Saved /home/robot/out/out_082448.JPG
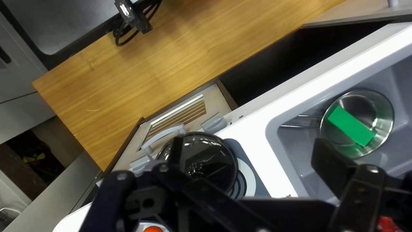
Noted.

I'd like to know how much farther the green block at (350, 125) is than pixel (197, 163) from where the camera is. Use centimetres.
Roughly 5 cm
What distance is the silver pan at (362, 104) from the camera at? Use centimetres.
Roughly 40 cm
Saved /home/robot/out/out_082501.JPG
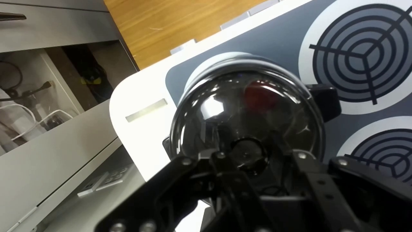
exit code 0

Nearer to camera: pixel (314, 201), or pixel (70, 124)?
Pixel (314, 201)
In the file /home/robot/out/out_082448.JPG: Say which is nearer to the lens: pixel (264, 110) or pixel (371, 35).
Pixel (264, 110)
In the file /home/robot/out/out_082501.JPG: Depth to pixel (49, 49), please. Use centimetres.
Roughly 79 cm
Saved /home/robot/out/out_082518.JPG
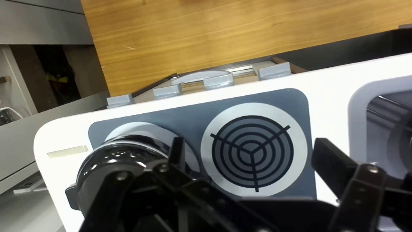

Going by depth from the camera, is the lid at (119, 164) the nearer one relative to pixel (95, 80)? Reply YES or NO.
YES
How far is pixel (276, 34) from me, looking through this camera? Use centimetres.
Roughly 70 cm
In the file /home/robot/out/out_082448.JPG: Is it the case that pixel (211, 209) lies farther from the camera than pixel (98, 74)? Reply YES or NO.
NO
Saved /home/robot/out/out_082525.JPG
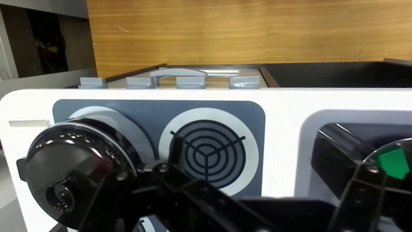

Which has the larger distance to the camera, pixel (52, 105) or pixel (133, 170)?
Pixel (52, 105)
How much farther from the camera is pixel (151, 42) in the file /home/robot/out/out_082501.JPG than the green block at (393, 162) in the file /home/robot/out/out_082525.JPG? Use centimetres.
48 cm
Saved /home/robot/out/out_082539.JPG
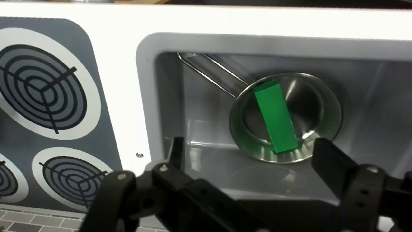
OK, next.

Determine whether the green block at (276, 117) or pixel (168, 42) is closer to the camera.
Pixel (168, 42)
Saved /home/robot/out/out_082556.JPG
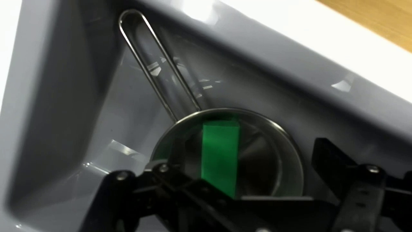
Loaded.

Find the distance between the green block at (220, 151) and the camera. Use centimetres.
Roughly 18 cm
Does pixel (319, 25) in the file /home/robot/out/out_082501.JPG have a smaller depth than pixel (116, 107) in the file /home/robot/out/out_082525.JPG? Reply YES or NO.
YES
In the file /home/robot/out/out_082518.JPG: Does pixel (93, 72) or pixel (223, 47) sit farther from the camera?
Pixel (93, 72)
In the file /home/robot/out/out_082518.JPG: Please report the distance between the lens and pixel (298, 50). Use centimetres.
Roughly 64 cm
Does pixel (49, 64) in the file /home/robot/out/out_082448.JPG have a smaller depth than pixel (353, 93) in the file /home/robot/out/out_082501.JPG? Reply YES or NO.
NO
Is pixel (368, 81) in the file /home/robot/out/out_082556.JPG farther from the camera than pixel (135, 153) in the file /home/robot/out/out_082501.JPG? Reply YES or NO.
NO
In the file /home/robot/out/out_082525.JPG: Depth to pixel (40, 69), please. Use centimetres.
Roughly 92 cm
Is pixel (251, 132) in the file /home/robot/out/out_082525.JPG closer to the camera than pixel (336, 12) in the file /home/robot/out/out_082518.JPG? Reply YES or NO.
YES
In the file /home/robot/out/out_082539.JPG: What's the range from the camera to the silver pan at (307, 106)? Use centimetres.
Roughly 27 cm
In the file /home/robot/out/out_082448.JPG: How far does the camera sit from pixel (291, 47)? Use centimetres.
Roughly 73 cm
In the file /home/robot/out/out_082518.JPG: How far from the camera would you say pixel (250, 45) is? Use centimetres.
Roughly 72 cm
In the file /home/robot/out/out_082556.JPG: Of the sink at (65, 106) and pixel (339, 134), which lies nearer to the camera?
The sink at (65, 106)
